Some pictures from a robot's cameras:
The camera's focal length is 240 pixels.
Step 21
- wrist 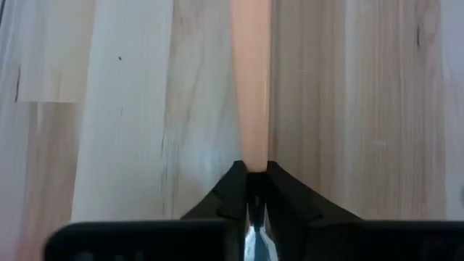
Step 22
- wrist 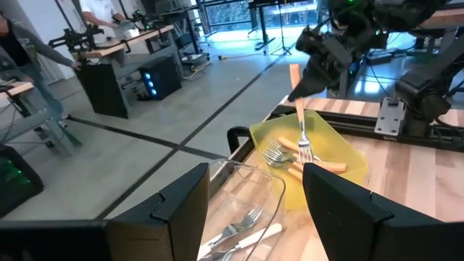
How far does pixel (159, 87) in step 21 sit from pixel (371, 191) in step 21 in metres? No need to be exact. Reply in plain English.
About 0.10 metres, straight-line.

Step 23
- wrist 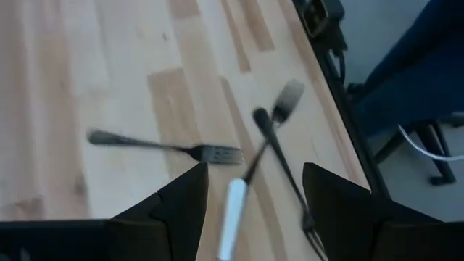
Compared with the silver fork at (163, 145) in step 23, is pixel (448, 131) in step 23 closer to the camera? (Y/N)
N.

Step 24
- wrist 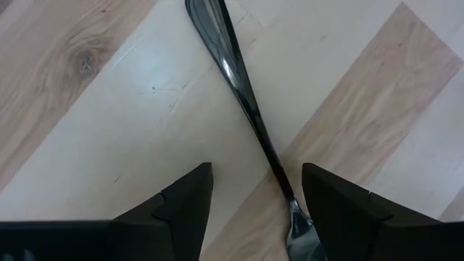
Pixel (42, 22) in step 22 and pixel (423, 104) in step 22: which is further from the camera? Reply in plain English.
Pixel (42, 22) in step 22 is further away.

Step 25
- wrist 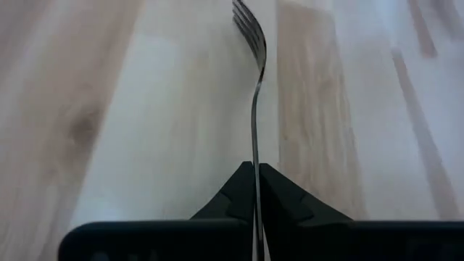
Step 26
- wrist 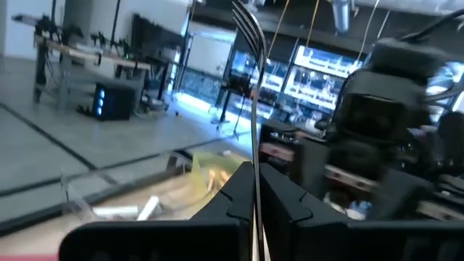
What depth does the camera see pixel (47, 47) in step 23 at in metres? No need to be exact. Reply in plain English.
0.29 metres from the camera.

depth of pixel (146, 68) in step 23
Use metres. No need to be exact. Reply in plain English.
Somewhere near 0.30 metres.

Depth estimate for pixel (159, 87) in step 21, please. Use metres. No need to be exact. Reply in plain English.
The depth is 0.10 metres.

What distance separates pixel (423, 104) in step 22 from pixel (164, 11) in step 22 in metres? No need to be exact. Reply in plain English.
About 4.20 metres apart.

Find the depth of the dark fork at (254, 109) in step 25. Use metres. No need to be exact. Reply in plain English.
0.13 metres or so.

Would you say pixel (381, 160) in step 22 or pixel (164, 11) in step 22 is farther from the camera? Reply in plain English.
Pixel (164, 11) in step 22 is further away.

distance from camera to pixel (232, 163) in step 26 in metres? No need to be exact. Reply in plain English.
0.80 metres or so.

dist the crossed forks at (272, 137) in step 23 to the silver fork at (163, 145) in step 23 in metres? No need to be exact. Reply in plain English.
Roughly 0.13 metres.

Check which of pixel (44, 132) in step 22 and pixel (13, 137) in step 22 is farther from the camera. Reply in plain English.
Pixel (44, 132) in step 22 is deeper.

